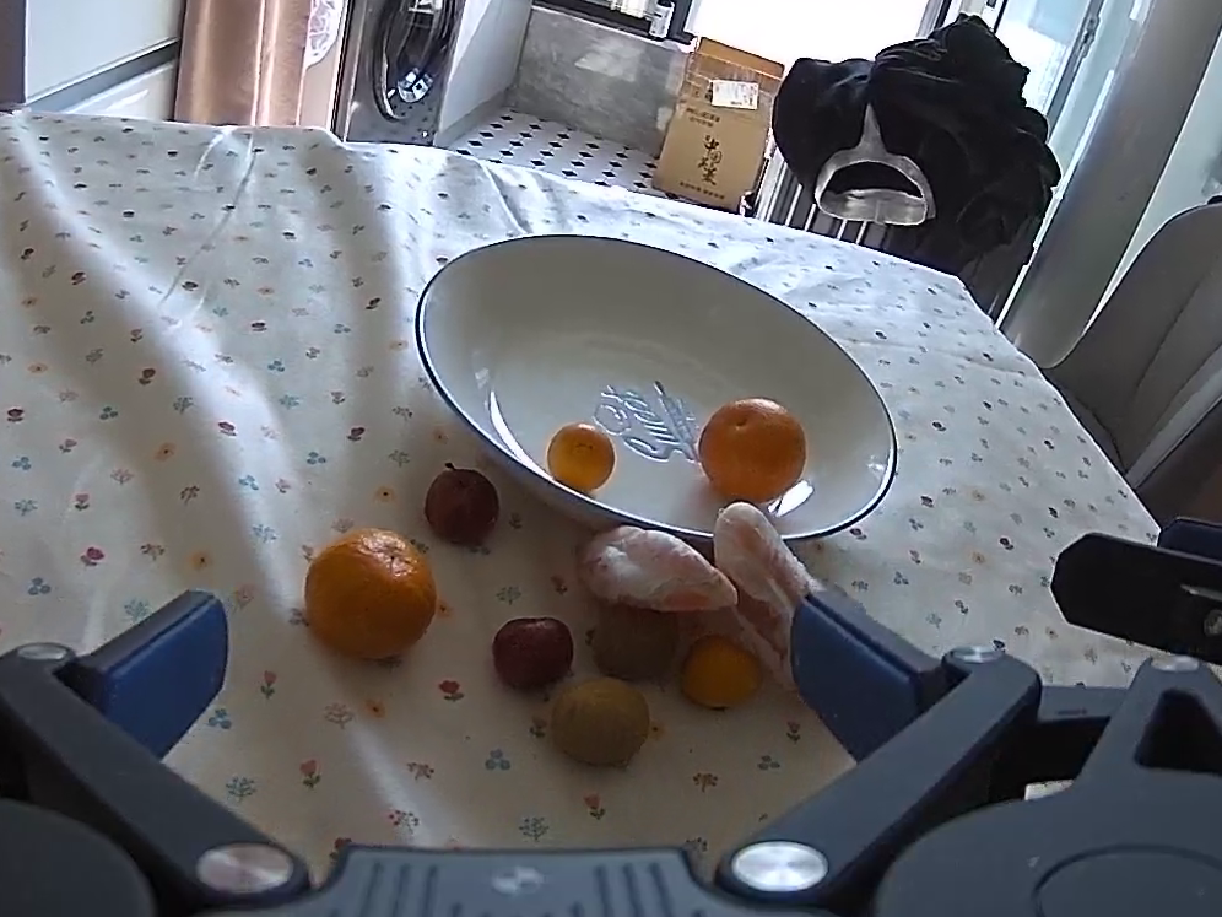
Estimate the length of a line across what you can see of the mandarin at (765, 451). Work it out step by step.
True size ~ 4.4 cm
Edges: (697, 451), (807, 451)
Apparent size = 807 - 697 = 110 px
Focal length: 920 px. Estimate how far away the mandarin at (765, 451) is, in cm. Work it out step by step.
Depth = focal length * true size / apparent size = 920 * 4.4 / 110 = 36.8 cm
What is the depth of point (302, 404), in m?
0.362
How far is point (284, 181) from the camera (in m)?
0.524
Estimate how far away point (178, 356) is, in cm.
34.4
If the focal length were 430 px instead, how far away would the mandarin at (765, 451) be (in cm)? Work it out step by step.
Depth = focal length * true size / apparent size = 430 * 4.4 / 110 = 17.2 cm
